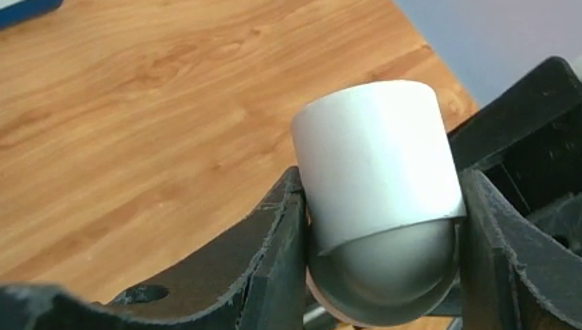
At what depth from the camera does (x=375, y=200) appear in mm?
113

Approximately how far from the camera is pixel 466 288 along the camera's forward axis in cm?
12.4

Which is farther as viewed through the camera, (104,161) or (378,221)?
(104,161)

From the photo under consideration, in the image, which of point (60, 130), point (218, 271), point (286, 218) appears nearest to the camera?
point (218, 271)

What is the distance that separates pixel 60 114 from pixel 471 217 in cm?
43.9

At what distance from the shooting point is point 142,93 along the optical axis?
540 mm

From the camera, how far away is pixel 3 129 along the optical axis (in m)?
0.469

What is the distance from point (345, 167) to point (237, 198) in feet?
1.396

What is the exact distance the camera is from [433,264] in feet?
0.385

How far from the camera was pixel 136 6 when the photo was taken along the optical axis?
0.582 metres

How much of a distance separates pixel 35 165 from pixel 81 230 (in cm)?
5.9

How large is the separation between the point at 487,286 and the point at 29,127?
1.461 ft

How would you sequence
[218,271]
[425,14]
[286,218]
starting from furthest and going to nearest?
1. [425,14]
2. [286,218]
3. [218,271]

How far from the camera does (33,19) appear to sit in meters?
0.522

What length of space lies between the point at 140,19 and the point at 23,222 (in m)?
0.225

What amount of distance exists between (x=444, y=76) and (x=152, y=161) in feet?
1.466

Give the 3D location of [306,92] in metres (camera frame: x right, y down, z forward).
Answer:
(0.018, -0.079, 0.641)

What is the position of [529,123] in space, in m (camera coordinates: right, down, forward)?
(0.093, -0.016, 0.216)

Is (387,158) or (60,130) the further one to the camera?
(60,130)

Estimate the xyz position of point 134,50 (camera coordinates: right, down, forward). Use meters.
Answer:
(-0.140, -0.105, 0.557)

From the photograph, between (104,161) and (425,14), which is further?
(425,14)

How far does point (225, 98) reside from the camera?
0.583 metres

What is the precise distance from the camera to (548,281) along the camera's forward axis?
0.078 m
